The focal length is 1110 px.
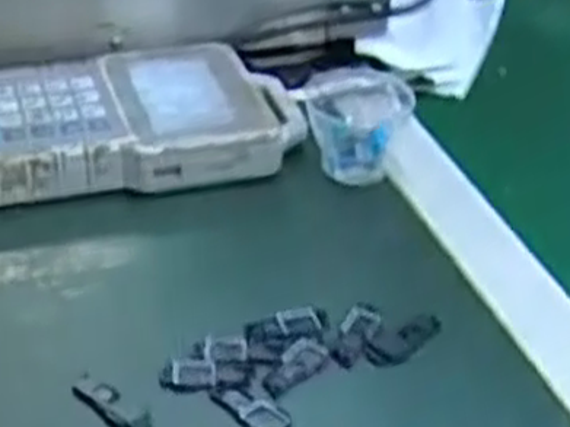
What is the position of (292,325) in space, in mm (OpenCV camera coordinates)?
(3, 51, 500)

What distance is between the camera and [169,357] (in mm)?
472

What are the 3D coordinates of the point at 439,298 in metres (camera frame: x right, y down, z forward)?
(0.072, 0.040, 0.520)

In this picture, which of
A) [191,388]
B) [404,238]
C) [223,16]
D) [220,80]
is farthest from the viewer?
[223,16]

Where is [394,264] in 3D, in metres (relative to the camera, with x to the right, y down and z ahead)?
(0.053, 0.025, 0.537)

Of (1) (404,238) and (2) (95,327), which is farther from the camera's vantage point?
(1) (404,238)

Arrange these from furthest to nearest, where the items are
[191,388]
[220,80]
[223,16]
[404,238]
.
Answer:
[223,16] > [220,80] > [404,238] > [191,388]

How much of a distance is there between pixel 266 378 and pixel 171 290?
68 millimetres

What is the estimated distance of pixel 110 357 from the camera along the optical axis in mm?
468

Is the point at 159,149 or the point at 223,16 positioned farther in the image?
the point at 223,16

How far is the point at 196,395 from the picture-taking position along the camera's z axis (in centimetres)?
46.2

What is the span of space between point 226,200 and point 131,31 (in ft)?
0.512

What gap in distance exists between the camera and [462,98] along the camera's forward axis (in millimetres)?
692

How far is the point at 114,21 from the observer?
0.685 m

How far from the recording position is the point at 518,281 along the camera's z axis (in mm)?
517

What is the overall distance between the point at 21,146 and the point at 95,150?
39 mm

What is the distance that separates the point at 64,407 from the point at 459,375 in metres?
0.168

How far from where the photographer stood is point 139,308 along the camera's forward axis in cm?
49.7

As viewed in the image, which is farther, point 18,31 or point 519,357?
point 18,31

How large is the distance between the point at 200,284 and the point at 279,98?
0.557ft

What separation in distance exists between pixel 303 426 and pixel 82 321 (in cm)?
11.2

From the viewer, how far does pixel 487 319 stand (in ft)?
1.684

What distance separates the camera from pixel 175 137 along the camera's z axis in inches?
22.62
